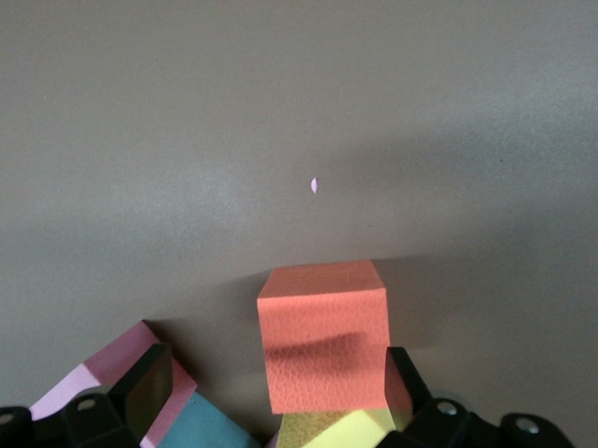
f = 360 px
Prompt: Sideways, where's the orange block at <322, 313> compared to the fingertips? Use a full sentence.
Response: The side-to-side move that centers the gripper on the orange block at <322, 313> is 0.020 metres right.

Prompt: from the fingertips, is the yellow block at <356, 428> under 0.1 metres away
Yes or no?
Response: yes

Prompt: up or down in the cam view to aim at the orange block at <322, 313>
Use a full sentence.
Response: To aim directly at the orange block at <322, 313>, the end effector must shift, in its own camera frame, up.

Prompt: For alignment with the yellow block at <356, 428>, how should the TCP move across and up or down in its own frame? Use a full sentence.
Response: The alignment correction needed for the yellow block at <356, 428> in the gripper's frame is 0.037 metres right and 0.038 metres down.

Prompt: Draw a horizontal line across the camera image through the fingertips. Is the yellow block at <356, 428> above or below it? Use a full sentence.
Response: In the camera image, the yellow block at <356, 428> is below the fingertips.

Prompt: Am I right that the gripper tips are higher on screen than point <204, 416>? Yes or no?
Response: Yes.

